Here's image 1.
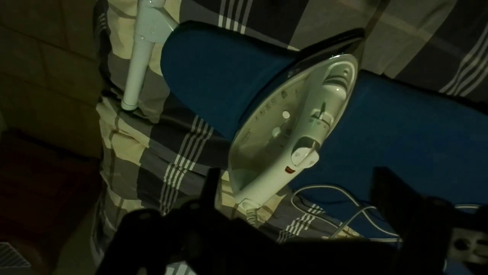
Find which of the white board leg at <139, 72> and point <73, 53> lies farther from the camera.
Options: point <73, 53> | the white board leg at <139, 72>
point <73, 53>
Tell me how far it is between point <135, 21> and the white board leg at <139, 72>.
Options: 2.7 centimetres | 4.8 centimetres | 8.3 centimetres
8.3 centimetres
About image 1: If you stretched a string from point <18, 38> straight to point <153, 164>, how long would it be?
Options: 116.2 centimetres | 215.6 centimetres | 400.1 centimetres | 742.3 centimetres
116.2 centimetres
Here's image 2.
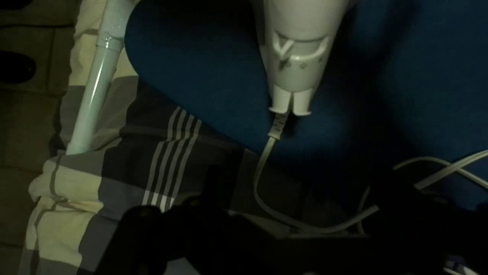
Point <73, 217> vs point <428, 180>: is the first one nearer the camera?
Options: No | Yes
No
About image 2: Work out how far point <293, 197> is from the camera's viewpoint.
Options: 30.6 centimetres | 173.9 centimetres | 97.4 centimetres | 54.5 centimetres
30.6 centimetres
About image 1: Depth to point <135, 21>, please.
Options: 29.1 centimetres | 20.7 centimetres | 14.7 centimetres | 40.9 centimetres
40.9 centimetres
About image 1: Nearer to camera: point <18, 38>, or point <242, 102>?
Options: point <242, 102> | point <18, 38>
point <242, 102>
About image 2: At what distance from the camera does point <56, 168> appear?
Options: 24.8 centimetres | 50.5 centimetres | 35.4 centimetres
35.4 centimetres
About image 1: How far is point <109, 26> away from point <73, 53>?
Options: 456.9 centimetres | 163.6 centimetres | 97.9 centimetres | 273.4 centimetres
97.9 centimetres
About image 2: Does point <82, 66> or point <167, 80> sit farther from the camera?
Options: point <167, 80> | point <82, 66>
point <82, 66>
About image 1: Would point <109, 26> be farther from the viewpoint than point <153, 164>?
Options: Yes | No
No
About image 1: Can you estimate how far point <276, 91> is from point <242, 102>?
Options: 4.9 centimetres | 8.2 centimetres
8.2 centimetres
